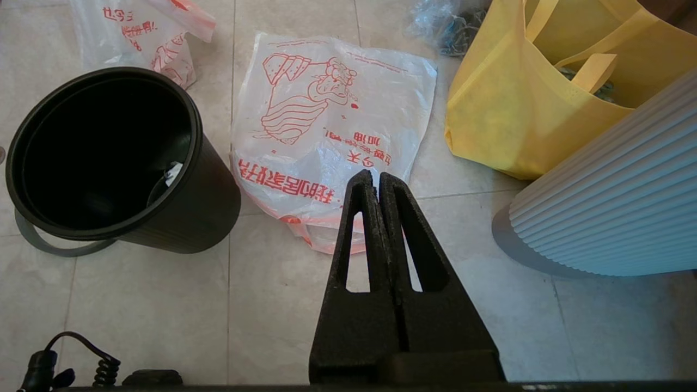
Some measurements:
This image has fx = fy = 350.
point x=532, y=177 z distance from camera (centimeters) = 60
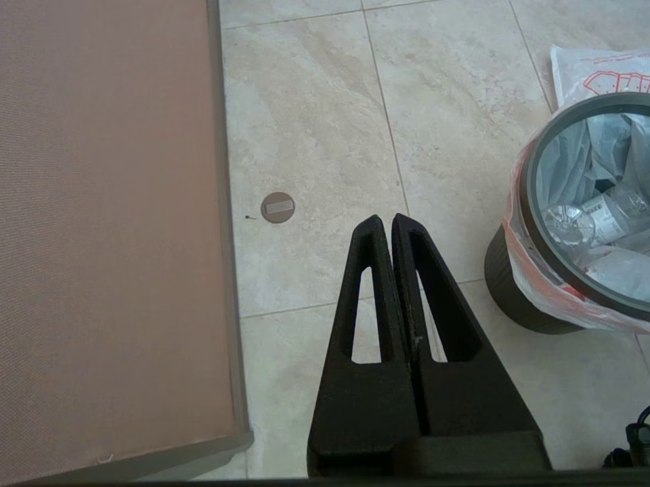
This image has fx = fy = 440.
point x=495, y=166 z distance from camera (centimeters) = 73
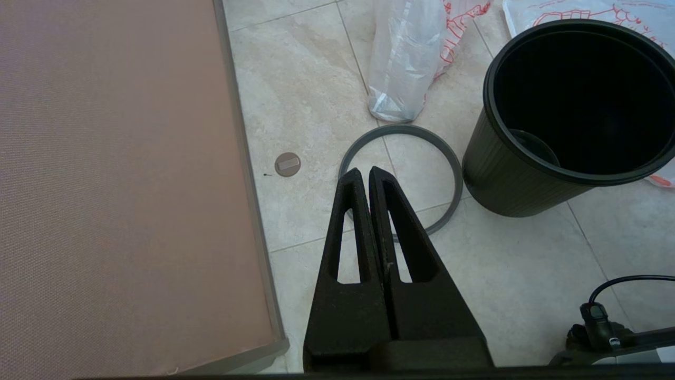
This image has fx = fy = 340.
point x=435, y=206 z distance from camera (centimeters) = 67
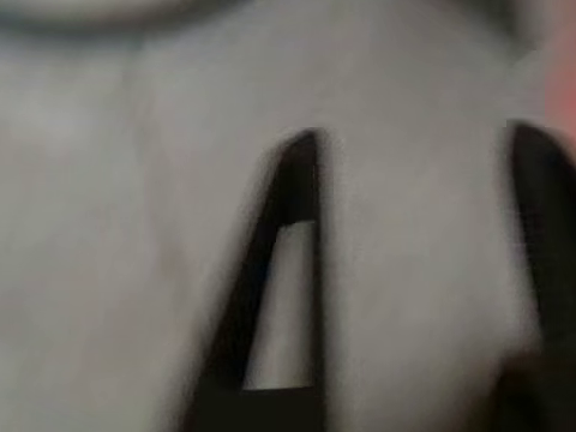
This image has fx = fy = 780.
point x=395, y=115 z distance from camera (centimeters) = 40
